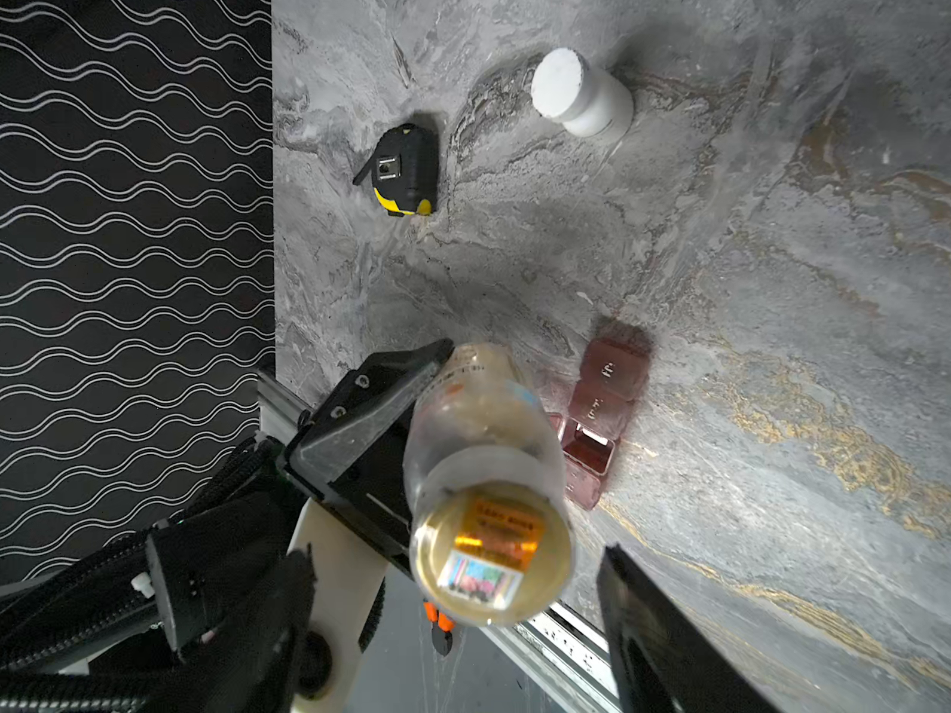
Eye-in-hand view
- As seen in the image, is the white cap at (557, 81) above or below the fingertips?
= above
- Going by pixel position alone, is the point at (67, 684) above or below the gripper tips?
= below
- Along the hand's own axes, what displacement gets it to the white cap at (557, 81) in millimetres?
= 57 to the right / 109 up / 189 forward
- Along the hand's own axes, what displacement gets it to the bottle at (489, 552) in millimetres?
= 8 to the right / 9 up / 1 back
